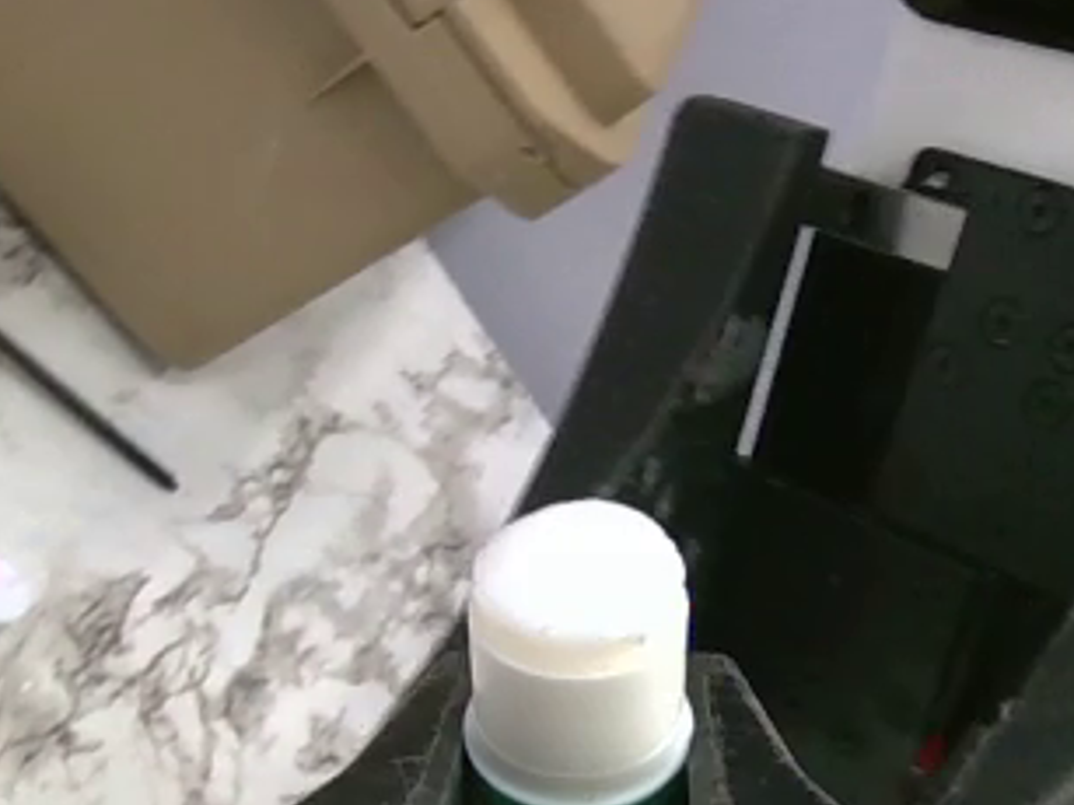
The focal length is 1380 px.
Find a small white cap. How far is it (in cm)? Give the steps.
Pixel: (582, 586)
Opposite edges: (578, 502), (578, 799)
Apparent size = 799 - 502 = 297 px
Physical size ~ 2.4 cm
Depth = focal length * physical size / apparent size = 1380 * 2.4 / 297 = 11.2 cm
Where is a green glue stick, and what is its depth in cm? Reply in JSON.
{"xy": [582, 726], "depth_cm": 10.4}
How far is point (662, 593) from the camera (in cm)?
10.7
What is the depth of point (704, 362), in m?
0.179
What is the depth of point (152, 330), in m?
0.468
